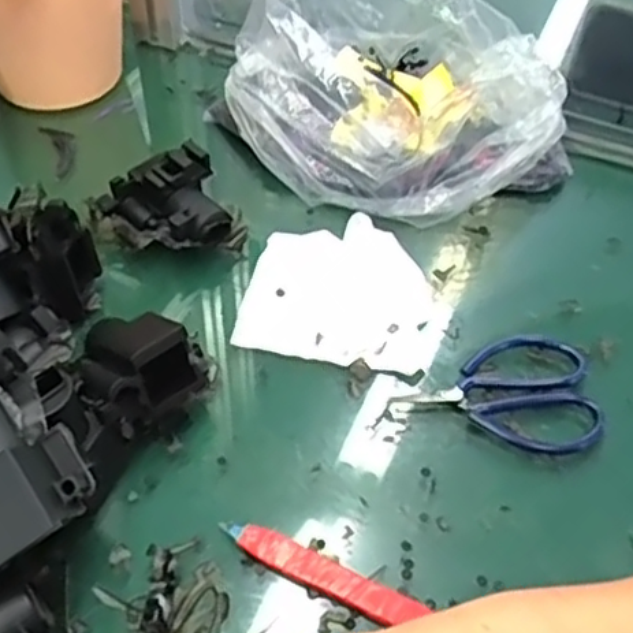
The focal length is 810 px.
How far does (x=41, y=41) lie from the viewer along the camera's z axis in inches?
22.76

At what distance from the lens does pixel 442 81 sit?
574 mm

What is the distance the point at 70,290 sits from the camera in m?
0.47

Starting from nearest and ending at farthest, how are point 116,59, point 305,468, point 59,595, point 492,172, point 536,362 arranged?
point 59,595 → point 305,468 → point 536,362 → point 492,172 → point 116,59

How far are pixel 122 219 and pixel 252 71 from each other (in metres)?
0.14

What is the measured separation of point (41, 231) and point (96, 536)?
17.4cm

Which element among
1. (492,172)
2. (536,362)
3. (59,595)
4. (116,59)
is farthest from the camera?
(116,59)

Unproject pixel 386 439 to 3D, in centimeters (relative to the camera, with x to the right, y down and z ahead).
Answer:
(3.8, 6.7, 44.5)

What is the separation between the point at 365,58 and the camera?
1.955 ft

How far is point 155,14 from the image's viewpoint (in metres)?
0.68

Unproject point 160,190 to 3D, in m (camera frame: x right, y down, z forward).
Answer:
(-0.099, -0.080, 0.515)

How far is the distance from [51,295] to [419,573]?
253 millimetres

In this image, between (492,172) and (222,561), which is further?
(492,172)

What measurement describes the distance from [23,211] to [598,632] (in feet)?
1.16

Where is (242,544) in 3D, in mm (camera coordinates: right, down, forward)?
(-36, 112, 400)

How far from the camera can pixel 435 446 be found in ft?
1.46

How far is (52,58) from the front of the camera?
1.955 ft

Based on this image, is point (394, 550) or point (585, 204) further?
point (585, 204)

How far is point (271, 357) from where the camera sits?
481 millimetres

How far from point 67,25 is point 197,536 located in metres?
0.38

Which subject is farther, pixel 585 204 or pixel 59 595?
pixel 585 204

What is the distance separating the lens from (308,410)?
1.498 feet

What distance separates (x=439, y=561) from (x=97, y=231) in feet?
1.00
